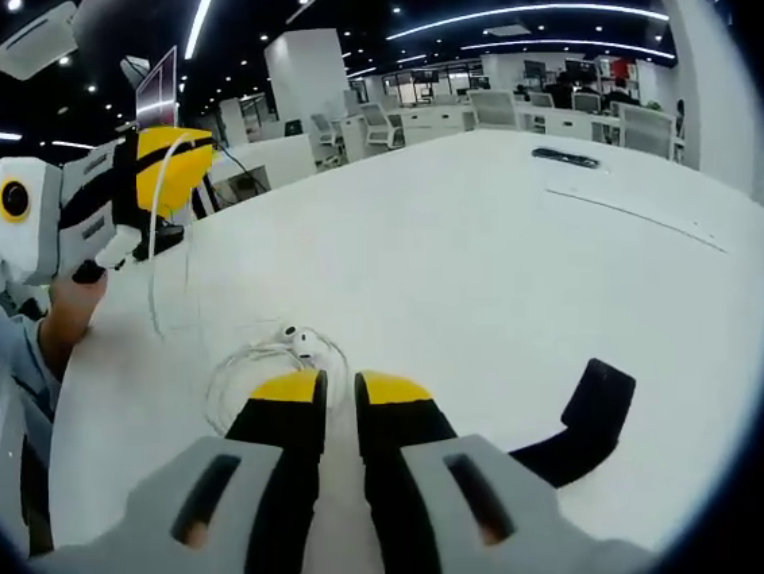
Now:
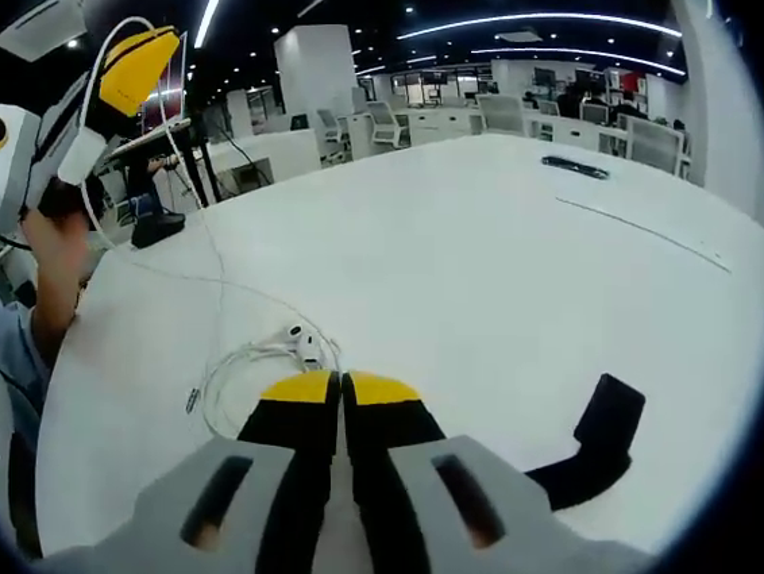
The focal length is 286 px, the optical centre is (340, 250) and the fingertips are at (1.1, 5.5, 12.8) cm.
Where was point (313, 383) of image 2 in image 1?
[302, 382]
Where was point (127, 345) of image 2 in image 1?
[135, 351]
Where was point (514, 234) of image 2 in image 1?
[503, 228]
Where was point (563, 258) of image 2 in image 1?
[552, 249]
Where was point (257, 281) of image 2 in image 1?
[256, 286]
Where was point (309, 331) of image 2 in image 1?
[303, 330]
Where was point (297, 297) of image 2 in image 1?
[296, 300]
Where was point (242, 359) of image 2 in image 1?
[243, 360]
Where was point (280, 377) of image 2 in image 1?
[270, 376]
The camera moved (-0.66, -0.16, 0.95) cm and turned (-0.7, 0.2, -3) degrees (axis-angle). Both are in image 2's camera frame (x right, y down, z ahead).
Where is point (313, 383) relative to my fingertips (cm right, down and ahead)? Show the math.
In image 1: (302, 382)
Lens distortion: too large to triangulate
Depth ~ 10.1 cm
Right of the camera ~ -1.0 cm
Down from the camera ~ 5.1 cm
Offset = (right, down, depth) - fingertips = (-1.0, 5.1, 10.1) - (1.1, 5.5, 12.8) = (-2.1, -0.4, -2.7) cm
Would closing now pinch that exact spot? maybe
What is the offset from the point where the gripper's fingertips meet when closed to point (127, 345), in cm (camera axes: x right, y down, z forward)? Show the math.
In image 1: (135, 351)
Lens distortion: too large to triangulate
Depth ~ 17.2 cm
Right of the camera ~ -17.0 cm
Down from the camera ~ 7.5 cm
Offset = (right, down, depth) - fingertips = (-17.0, 7.5, 17.2) - (1.1, 5.5, 12.8) = (-18.1, 2.0, 4.4) cm
Would closing now pinch that exact spot? no
